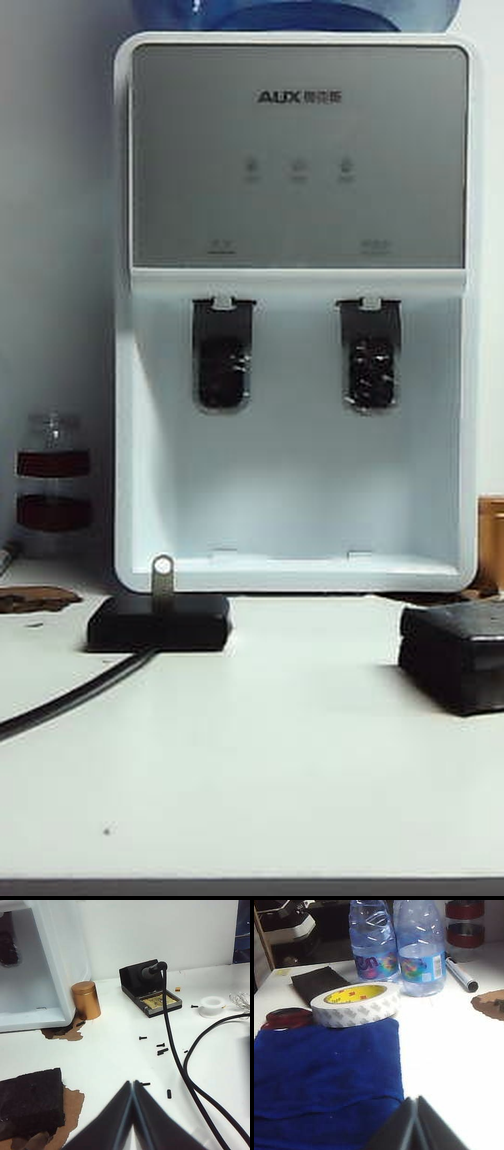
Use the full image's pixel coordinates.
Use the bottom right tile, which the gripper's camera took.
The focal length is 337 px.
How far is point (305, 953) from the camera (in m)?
2.918
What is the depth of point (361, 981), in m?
0.537
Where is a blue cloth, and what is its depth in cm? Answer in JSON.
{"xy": [288, 1097], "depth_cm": 32.5}
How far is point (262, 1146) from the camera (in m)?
0.291
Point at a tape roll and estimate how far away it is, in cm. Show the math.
Position in the image: (355, 1004)
Edges: (313, 1014), (399, 995)
Size in pixels = √((399 − 313)² + (1014 − 995)²) = 88 px
Actual size ≈ 11.3 cm
Depth = focal length × actual size ÷ size in pixels = 337 × 11.3 ÷ 88 = 43.3 cm
